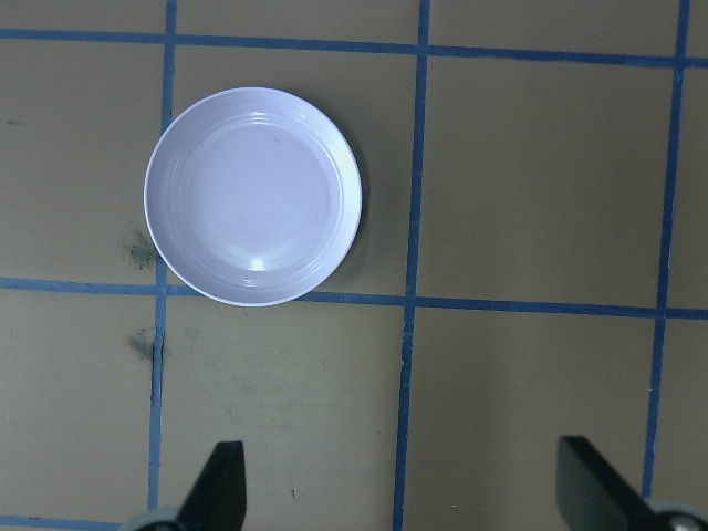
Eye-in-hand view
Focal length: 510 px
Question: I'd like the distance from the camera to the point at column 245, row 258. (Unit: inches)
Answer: 19.2

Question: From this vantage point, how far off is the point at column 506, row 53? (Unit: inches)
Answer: 19.0

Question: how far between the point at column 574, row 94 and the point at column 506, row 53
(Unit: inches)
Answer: 3.0

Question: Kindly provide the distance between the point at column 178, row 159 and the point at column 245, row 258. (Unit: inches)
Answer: 4.3

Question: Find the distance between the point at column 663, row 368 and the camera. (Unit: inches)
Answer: 19.3

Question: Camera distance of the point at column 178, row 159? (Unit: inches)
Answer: 18.7

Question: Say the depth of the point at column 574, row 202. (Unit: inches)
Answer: 19.1

